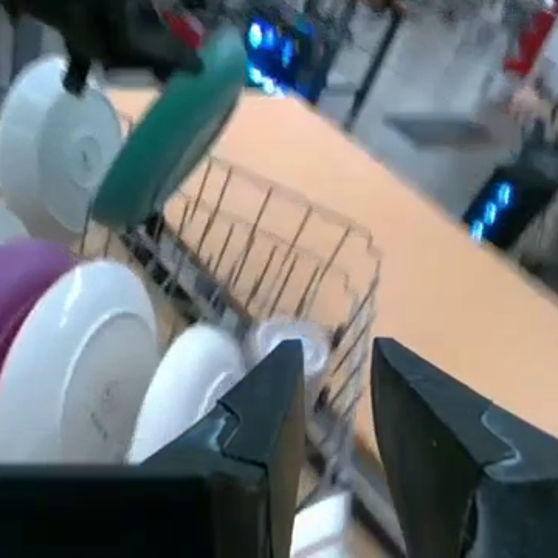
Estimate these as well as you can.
For the tool to point directly at the green plate near column 175, row 132, does it move up or down in the camera picture?
Up.
Which way should I jog the tool to line it up with the green plate near column 175, row 132, left or right?
Left.
Estimate how far from the lens the green plate near column 175, row 132 is. Measure in centimetres.
44.2 cm.
